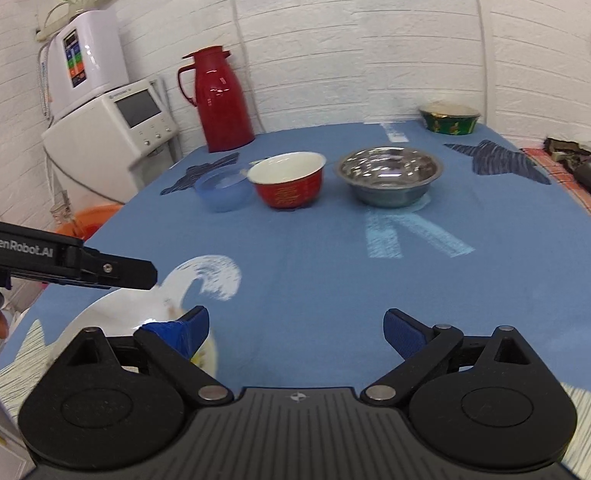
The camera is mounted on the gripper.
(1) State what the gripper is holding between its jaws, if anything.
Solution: The gripper's jaws are open with nothing held between them.
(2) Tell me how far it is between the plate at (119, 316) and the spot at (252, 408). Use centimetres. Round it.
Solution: roughly 24 centimeters
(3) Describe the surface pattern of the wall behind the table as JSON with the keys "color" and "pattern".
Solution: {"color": "white", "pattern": "brick"}
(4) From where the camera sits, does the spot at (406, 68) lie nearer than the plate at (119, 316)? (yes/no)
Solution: No
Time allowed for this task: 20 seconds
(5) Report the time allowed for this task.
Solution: The time allowed for this task is 20 seconds.
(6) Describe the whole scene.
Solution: A black gripper with open jaws faces a table covered with a blue patterned cloth, with several bowls and a tall red jug towards the back. A white plate lies near the left jaw, and part of another dark robotic arm reaches in from the left. White appliances stand at the left, in front of a white brick wall.
